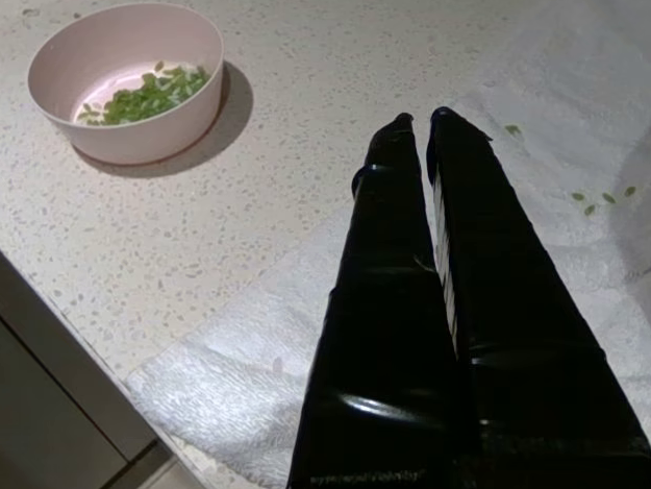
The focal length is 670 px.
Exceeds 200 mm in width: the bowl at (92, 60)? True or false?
false

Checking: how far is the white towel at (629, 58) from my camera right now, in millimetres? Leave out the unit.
464

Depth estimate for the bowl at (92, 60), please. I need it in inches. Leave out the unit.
17.8

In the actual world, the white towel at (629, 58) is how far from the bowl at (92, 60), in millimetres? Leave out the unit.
370

